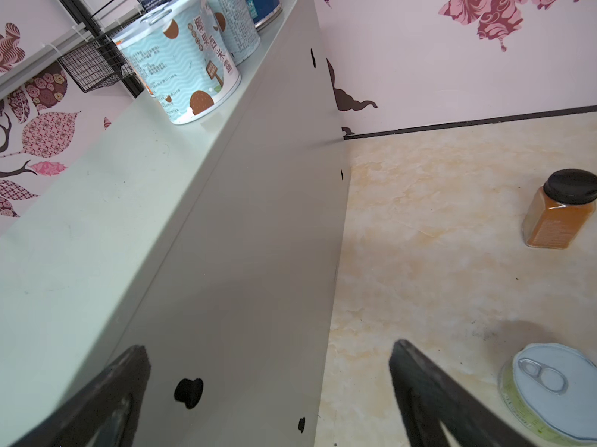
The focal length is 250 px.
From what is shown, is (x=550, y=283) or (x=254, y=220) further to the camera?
(x=550, y=283)

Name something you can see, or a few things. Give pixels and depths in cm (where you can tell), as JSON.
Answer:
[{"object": "black cap", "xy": [573, 186]}, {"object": "green-labelled can", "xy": [564, 390], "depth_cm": 27.3}]

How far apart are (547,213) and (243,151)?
38.7 cm

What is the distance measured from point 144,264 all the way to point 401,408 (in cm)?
12.1

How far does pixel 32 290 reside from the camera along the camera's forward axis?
130 millimetres

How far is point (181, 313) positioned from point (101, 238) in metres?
0.066

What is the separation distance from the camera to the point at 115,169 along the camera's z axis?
0.193 m

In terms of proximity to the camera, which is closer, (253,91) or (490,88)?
(253,91)

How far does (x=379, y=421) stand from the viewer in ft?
1.117

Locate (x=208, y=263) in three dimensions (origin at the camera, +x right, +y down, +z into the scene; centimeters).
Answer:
(-5.8, 2.3, 15.5)

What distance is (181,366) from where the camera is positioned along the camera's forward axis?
0.441 feet

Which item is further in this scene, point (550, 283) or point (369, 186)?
point (369, 186)

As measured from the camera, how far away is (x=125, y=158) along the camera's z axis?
200 mm

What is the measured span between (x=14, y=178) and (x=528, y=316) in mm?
1004

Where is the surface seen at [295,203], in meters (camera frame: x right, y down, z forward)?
(-0.005, -0.023, 0.289)

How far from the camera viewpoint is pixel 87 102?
63.9cm

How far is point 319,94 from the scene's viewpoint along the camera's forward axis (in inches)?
15.21

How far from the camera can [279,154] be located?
251 mm
